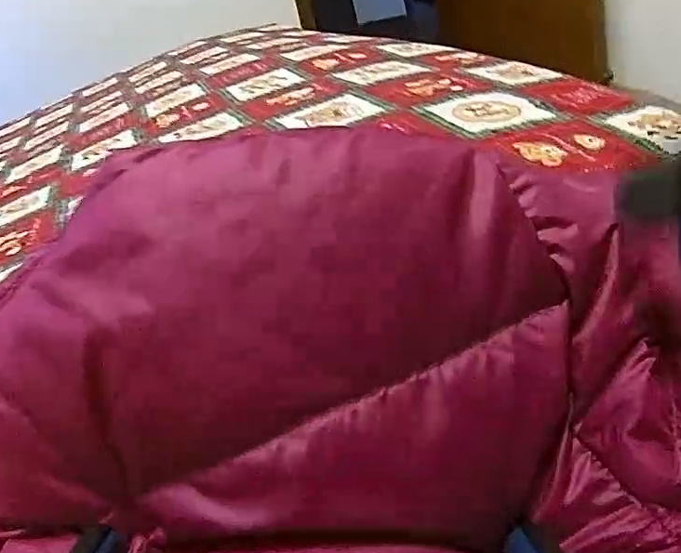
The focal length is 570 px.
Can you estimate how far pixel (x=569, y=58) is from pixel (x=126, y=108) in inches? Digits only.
70.7

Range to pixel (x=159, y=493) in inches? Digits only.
4.2

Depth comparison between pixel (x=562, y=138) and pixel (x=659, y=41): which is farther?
pixel (x=659, y=41)

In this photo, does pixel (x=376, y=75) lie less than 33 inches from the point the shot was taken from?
yes

